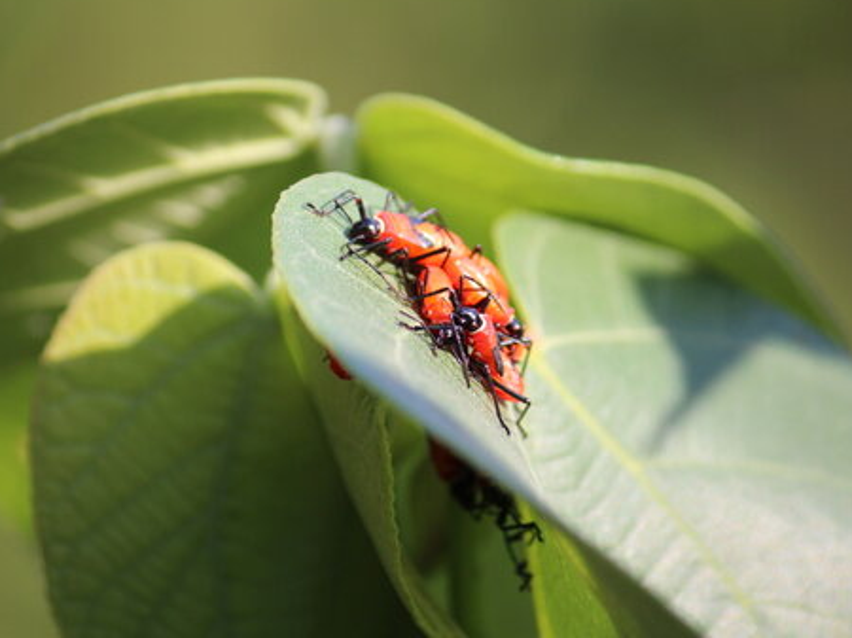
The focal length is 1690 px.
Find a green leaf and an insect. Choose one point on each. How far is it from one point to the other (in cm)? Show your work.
Green leaf: at (570, 190), depth ≈ 14.5 cm
Insect: at (487, 504), depth ≈ 13.0 cm
Difference in the image plane ≈ 2.6 cm
Depth difference = 14.5 − 13.0 = 1.5 cm
Total distance = √(difference in the image plane² + depth difference²) = √(2.6² + 1.5²) = 3.0 cm
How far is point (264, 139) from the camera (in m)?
0.144
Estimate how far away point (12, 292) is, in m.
0.149
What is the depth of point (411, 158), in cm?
14.7
